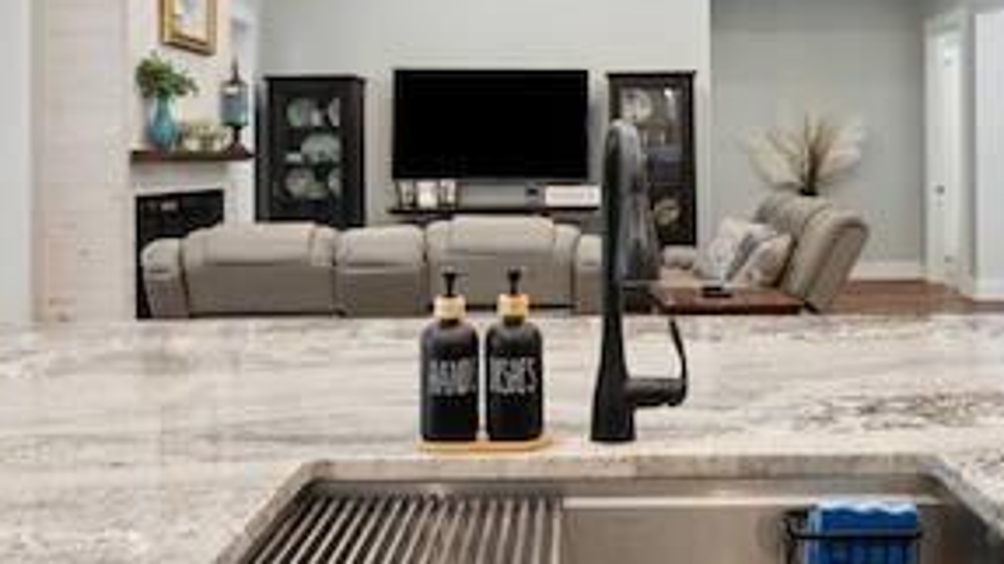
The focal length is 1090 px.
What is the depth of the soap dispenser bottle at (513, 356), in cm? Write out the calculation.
Edges: (511, 270), (514, 444)
True span ≈ 18.5 cm
Span in pixels = √((514 - 511)² + (444 - 270)²) = 174 px
Distance = focal length × true span / span in pixels = 1090 × 18.5 / 174 = 115.9 cm
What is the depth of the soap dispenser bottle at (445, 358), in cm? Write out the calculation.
Edges: (449, 271), (449, 445)
True span ≈ 18.4 cm
Span in pixels = 445 - 271 = 174 px
Distance = focal length × true span / span in pixels = 1090 × 18.4 / 174 = 115.3 cm
